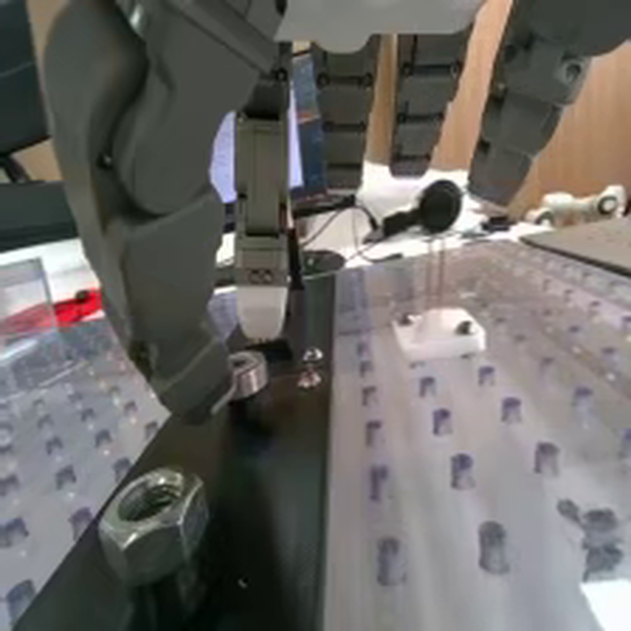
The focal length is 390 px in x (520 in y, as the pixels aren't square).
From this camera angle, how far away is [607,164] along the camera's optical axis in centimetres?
235.4

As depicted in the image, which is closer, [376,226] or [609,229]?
[609,229]

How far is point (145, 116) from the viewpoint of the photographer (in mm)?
61

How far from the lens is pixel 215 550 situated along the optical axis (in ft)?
0.305

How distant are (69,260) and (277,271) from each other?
1.316 metres

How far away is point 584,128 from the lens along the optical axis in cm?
231.5

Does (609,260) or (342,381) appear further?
(609,260)

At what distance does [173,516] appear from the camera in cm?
7.5

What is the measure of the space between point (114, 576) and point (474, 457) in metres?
0.100

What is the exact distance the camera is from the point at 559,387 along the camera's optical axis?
14.0 cm

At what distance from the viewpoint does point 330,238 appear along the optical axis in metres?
1.169

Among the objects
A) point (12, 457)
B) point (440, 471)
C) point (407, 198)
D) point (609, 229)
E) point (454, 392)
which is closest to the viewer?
point (440, 471)

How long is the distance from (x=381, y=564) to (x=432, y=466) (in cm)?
3.4

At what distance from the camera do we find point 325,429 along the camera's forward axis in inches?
5.20

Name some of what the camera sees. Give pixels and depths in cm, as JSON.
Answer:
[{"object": "bearing", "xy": [249, 376], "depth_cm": 14.0}, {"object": "big hex nut", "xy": [153, 519], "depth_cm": 7.4}, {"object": "small bolt", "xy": [311, 370], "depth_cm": 17.6}]

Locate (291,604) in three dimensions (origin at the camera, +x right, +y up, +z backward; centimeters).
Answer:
(-0.6, -4.4, -7.7)

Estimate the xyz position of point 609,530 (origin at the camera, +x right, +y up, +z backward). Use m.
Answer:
(0.066, -0.037, -0.087)

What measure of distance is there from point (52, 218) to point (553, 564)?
1405mm
